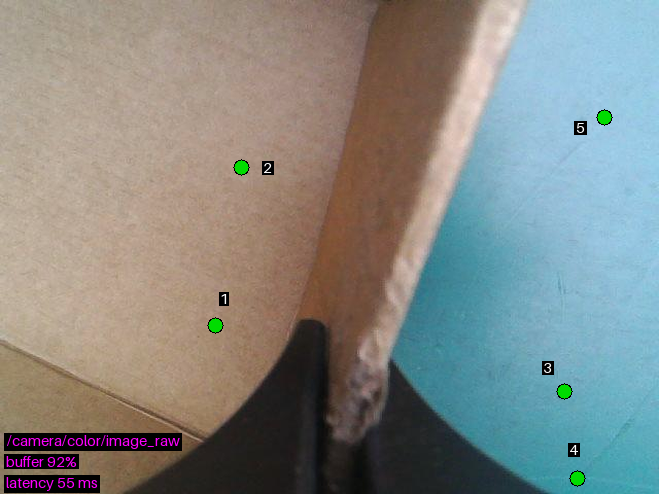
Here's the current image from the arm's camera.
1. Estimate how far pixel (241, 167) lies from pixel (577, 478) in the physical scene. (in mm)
160
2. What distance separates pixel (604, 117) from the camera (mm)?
159
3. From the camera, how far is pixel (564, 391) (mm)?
175
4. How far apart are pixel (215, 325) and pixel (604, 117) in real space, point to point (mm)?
148
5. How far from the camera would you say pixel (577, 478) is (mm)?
180
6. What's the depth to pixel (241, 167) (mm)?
175
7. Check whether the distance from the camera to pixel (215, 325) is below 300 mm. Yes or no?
Yes
